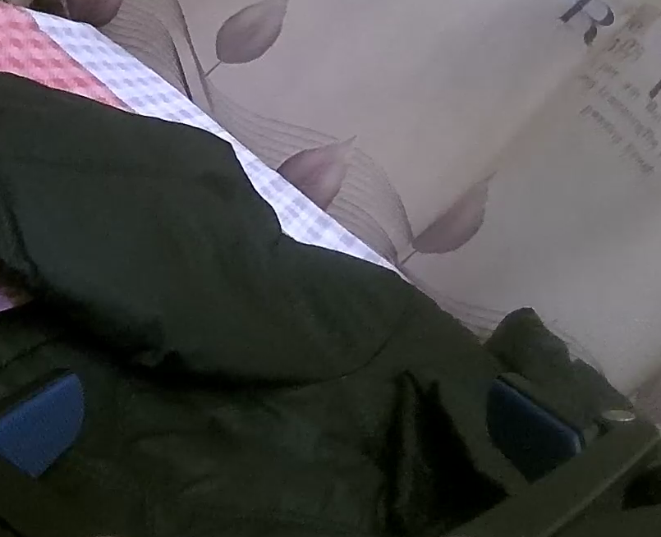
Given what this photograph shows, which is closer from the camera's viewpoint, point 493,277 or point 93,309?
point 93,309

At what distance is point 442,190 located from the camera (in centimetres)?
52.1

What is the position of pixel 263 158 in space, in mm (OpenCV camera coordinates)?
(-62, -102, 564)

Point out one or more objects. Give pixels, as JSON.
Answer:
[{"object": "checked sheet", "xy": [148, 76]}]

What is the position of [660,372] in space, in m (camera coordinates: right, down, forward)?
(0.301, 0.098, 0.496)

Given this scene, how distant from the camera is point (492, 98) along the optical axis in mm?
493

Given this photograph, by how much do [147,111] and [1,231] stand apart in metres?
0.304

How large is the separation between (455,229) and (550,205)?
8.3 cm

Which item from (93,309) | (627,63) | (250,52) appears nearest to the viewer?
(93,309)

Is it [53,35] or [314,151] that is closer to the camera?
[53,35]

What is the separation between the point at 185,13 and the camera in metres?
0.542

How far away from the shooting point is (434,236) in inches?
20.45

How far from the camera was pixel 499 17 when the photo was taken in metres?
0.478

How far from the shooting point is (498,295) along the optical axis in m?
0.515

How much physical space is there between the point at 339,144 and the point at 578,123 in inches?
8.34

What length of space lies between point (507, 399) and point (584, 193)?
0.388 metres

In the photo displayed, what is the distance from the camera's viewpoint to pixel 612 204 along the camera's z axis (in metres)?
0.461

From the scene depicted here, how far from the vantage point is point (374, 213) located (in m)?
0.545
